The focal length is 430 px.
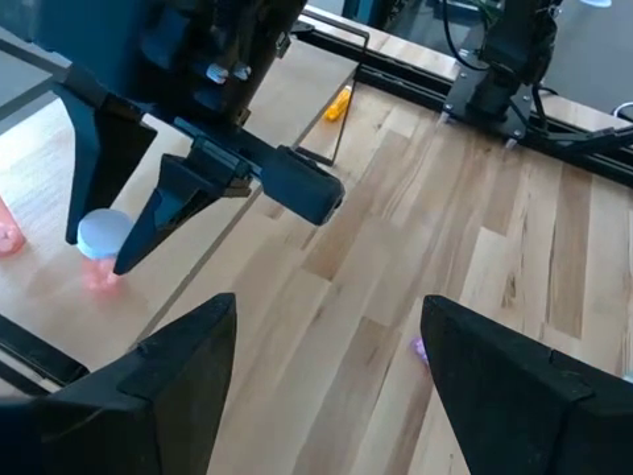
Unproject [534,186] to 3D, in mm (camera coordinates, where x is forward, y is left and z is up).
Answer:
(613, -307, 71)

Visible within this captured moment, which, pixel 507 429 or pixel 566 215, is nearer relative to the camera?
pixel 507 429

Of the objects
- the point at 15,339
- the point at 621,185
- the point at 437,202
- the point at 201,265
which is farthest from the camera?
the point at 621,185

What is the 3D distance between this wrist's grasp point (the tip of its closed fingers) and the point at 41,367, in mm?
166

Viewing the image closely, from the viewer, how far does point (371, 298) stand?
0.460 meters

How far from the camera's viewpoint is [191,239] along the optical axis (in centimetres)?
29.2

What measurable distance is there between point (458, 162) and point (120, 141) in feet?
1.641

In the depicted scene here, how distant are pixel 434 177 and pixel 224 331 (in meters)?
0.545

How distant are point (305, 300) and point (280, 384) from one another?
92 mm

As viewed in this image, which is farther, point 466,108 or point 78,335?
point 466,108

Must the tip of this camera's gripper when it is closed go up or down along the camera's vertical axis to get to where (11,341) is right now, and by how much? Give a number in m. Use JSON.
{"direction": "down", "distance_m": 0.031}

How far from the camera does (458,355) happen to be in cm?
8.9

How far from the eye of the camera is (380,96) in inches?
27.28

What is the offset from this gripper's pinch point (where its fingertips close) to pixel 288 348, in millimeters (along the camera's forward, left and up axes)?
(302, 33, -88)

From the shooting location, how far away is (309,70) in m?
0.438

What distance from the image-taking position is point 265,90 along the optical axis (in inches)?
15.99

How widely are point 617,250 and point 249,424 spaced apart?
506mm

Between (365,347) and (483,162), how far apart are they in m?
0.355

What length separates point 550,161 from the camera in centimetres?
65.5

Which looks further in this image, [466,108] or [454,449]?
[466,108]

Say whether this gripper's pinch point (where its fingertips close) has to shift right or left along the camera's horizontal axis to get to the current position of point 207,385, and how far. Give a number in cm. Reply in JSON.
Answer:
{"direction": "left", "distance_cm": 2.6}

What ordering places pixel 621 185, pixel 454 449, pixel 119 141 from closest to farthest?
pixel 119 141 → pixel 454 449 → pixel 621 185

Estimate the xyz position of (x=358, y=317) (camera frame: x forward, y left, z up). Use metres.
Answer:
(0.444, -0.042, -0.083)

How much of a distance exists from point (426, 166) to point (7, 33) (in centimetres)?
242.3

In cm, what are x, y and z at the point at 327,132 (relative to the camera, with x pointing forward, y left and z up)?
(61.6, -1.5, 15.0)

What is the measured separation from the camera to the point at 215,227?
0.991ft

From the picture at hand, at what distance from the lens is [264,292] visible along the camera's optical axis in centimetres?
44.5
